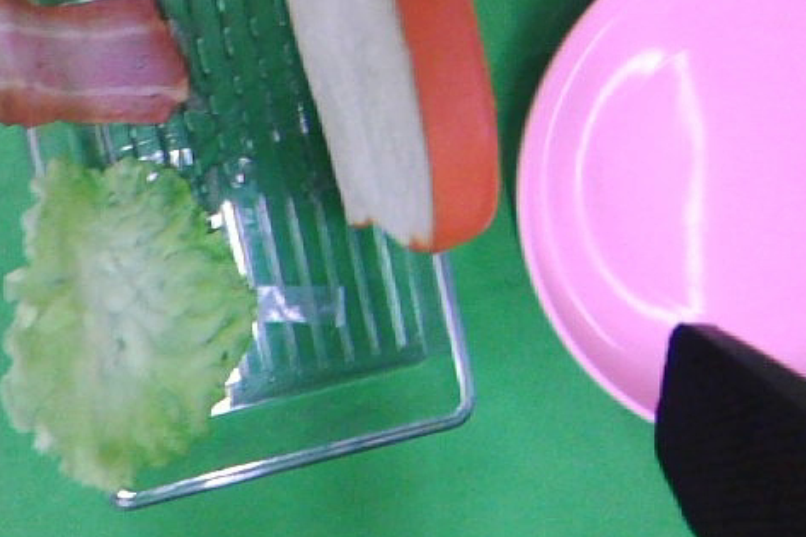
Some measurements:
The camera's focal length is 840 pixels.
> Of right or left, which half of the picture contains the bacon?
Left
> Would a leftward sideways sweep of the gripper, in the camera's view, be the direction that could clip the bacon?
Yes
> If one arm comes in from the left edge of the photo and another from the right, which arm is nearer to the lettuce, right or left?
Left
